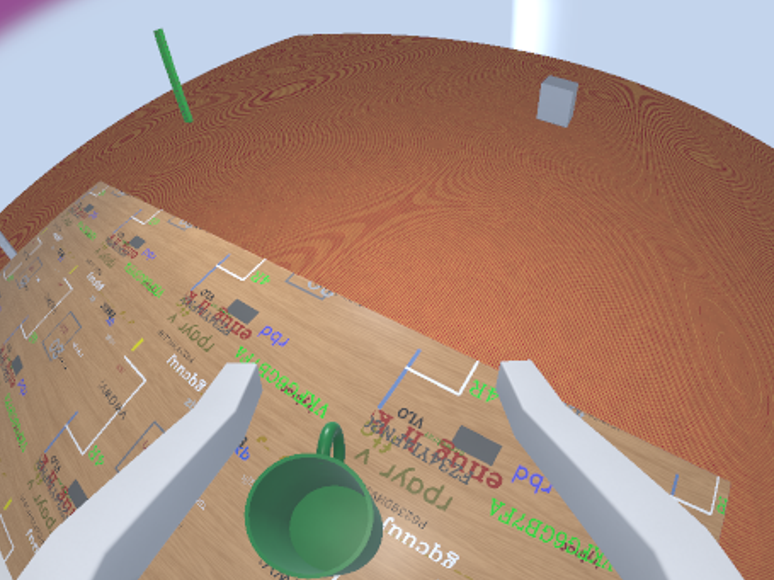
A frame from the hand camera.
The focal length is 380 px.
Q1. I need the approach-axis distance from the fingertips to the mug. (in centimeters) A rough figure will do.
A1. 10 centimeters

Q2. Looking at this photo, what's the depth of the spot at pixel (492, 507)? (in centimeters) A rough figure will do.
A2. 28 centimeters

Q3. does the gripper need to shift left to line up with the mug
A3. yes

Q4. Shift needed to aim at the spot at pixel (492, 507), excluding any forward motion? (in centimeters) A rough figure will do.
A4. right 10 centimeters; down 21 centimeters

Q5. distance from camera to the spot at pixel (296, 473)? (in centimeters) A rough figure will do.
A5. 25 centimeters

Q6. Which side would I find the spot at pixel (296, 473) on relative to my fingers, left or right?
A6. left

